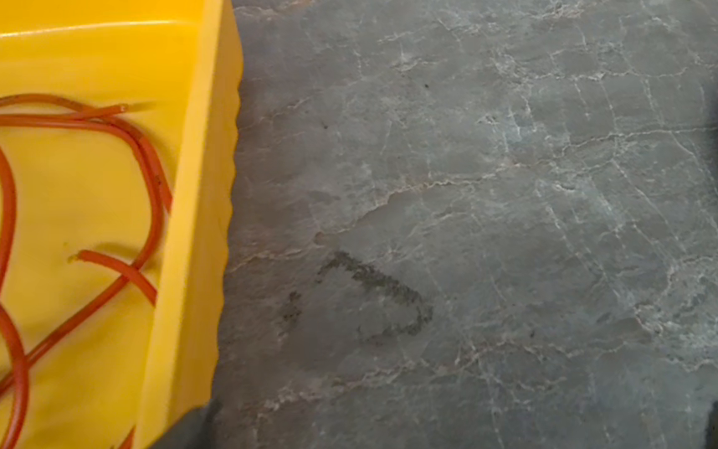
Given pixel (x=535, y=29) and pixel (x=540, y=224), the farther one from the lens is pixel (x=535, y=29).
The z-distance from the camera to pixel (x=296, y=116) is 0.237 m.
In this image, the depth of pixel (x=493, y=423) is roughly 0.176 m.
